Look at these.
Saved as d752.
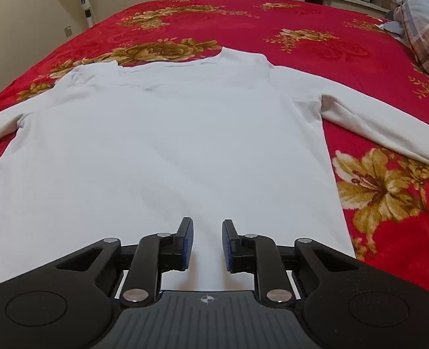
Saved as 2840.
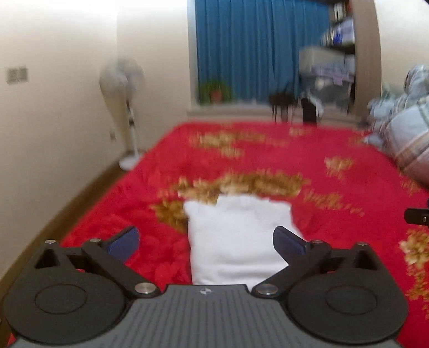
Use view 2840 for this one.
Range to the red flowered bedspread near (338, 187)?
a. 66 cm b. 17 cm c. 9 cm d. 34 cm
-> a
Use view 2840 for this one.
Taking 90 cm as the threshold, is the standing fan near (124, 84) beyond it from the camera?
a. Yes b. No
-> a
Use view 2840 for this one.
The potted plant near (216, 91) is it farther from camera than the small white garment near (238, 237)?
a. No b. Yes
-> b
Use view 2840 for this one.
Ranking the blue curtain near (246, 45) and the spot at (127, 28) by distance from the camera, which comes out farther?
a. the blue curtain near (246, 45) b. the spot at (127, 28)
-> a
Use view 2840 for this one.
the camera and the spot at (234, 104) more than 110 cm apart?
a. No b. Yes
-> b
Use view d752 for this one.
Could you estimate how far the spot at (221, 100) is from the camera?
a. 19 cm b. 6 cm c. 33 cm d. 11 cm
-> c
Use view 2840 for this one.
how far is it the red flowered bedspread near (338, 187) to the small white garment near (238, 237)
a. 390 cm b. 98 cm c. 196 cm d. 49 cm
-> d
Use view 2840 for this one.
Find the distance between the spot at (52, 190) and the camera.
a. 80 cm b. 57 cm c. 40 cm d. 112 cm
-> d
